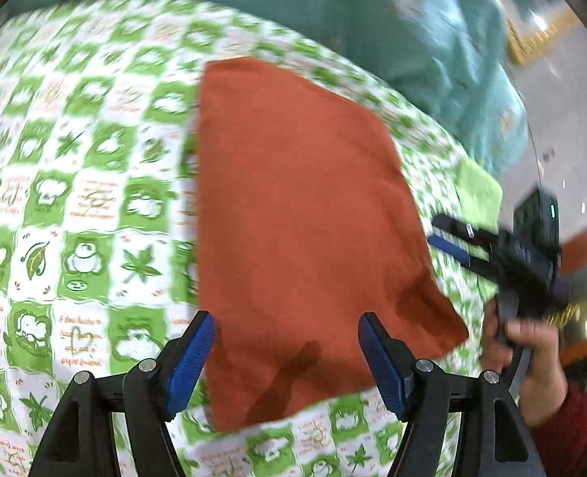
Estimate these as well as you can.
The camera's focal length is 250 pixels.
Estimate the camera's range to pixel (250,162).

The distance from the camera to pixel (250,162) comes out to 0.171 m.

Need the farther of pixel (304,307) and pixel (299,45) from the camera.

Of pixel (304,307) and pixel (299,45), the one sitting further away is pixel (299,45).

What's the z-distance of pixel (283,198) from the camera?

The photo places pixel (283,198) at a depth of 0.177 m.

